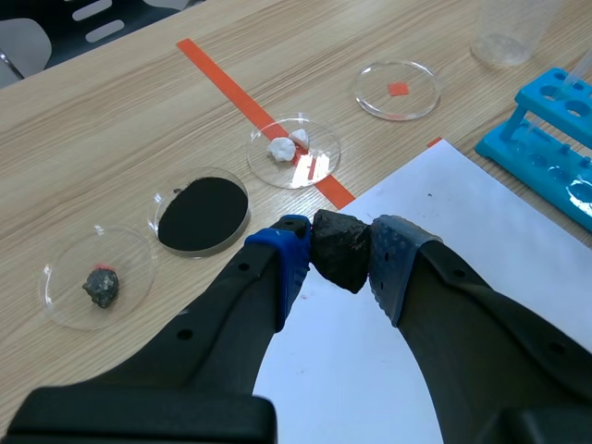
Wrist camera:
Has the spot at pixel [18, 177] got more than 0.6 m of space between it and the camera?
No.
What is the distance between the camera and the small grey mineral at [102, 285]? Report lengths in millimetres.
About 277 mm.
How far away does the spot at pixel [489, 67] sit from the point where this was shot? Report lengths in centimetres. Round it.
About 41 cm.
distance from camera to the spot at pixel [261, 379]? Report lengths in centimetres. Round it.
About 25 cm.
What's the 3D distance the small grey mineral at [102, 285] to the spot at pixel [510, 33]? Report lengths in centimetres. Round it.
About 46 cm.
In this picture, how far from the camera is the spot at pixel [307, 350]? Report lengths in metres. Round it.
About 0.26 m.
